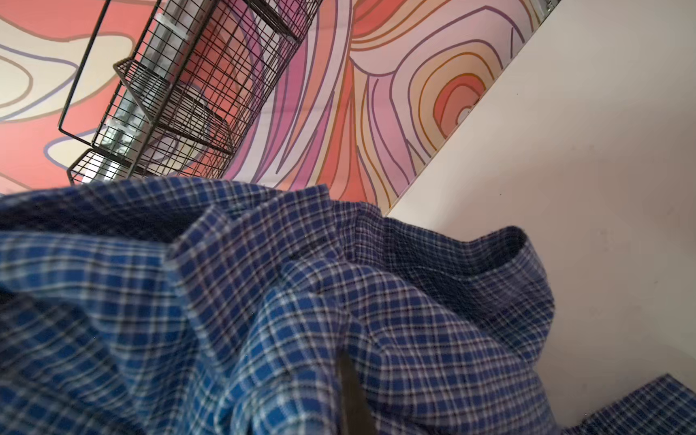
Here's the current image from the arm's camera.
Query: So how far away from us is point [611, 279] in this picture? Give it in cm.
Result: 23.0 centimetres
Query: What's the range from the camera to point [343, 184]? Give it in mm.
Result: 488 millimetres
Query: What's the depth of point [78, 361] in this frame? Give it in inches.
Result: 2.9 inches
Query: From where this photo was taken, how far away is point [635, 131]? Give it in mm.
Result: 262 millimetres
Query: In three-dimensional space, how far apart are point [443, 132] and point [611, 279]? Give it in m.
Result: 0.331 metres
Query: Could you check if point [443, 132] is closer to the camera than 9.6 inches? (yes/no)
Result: No
